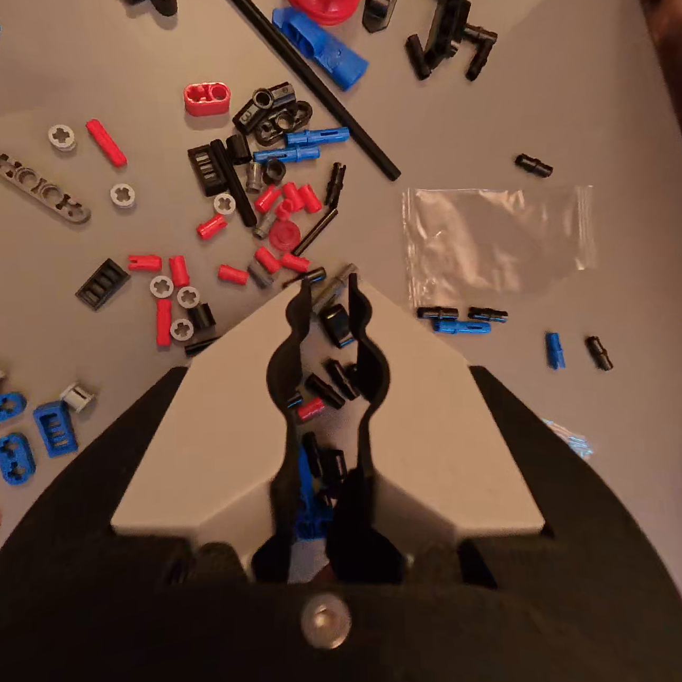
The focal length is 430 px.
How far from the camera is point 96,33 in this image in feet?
0.445

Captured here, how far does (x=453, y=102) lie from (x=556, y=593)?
0.581ft

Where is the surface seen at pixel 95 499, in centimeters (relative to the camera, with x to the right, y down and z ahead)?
(-3.8, 2.4, 6.6)

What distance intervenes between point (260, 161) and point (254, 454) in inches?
4.44

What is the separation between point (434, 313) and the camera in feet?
0.554

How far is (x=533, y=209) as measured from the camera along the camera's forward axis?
18.7cm

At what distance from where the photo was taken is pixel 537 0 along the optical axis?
0.608ft

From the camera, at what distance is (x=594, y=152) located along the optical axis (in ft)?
0.643

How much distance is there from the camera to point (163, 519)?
6.4 cm

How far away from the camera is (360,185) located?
0.538 feet

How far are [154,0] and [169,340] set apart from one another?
0.114m

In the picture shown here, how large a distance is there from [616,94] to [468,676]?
24.3 cm

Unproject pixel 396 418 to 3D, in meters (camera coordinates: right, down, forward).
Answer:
(0.010, 0.015, 0.082)

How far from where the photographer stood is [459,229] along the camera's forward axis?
0.579 feet

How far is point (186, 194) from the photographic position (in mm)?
146

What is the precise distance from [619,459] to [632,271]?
88 millimetres

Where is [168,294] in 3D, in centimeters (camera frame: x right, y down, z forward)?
(-5.8, -1.6, 14.0)
